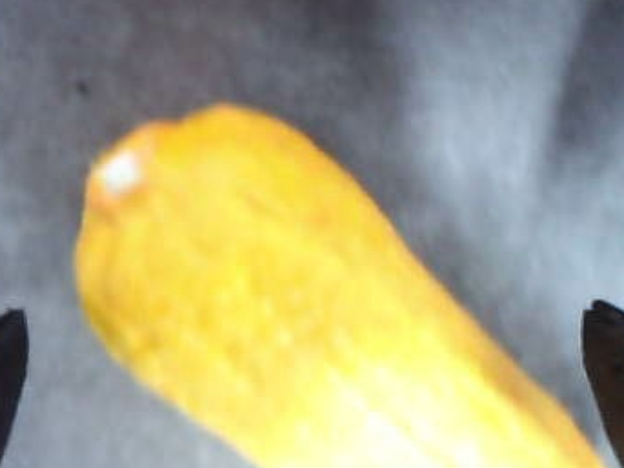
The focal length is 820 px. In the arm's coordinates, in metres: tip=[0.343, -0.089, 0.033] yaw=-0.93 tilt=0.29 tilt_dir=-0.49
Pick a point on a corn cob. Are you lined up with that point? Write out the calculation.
Corn cob: at (332, 401)
Going straight down, the gripper lands at: (308, 332)
Gap right in the image ≈ -0.002 m
Gap up in the image ≈ -0.002 m
Image right, in the arm's axes = (cos(yaw), sin(yaw)) = (cos(-0.93), sin(-0.93)) = (0.598, -0.802)
Image up, in the arm's axes = (-sin(yaw), cos(yaw)) = (0.802, 0.598)
Move = gap right × image right + gap up × image up = -0.002 × (0.598, -0.802) + (-0.002) × (0.802, 0.598) = (-0.003, 0.000) m
Target = tip + move = (0.343, -0.089) + (-0.003, 0.000) = (0.340, -0.089) m
Distance to move = √((-0.003)² + 0.000²) = 0.003 m
Lined up (within 0.02 m)? 0.003 < 0.02, so yes
